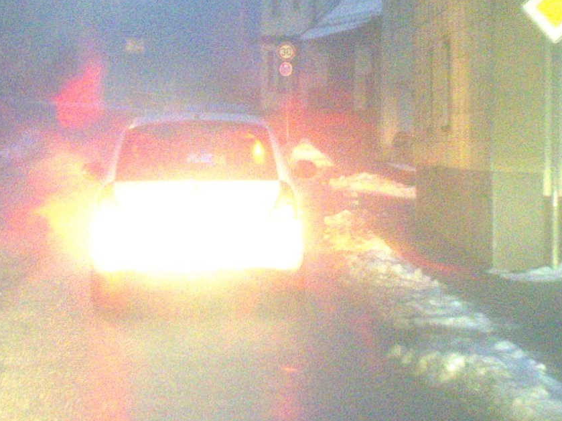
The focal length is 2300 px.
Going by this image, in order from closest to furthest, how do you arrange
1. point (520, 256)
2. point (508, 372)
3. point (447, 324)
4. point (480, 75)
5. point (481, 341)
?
point (508, 372)
point (481, 341)
point (447, 324)
point (520, 256)
point (480, 75)

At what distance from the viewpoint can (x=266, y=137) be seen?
16.0 m

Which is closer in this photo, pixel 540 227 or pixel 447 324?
pixel 447 324

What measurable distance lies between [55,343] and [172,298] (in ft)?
6.10

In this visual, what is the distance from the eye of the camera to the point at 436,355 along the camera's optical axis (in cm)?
1282

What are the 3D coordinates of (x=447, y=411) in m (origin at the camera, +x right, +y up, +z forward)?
(0.80, -0.96, 11.06)

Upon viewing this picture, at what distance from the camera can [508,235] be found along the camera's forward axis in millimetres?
18869

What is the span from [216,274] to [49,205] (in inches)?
49.7

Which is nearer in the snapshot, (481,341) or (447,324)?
(481,341)

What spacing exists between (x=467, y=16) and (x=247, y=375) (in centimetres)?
727

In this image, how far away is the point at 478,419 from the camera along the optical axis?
35.5 ft

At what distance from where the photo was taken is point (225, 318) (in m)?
16.0

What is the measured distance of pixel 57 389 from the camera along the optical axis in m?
12.1

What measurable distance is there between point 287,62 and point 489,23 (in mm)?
53699

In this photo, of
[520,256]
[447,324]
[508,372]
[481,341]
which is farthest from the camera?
[520,256]

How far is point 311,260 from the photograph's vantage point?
16.1m

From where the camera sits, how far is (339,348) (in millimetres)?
13951

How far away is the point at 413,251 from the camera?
855 inches

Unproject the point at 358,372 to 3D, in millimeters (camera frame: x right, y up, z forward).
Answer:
(431, -889, 12745)

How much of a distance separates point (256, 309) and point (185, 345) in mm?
551

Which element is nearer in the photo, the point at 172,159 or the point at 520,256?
the point at 172,159

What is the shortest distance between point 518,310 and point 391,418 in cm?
516

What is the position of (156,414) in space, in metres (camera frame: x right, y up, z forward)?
(-0.87, -1.41, 16.05)
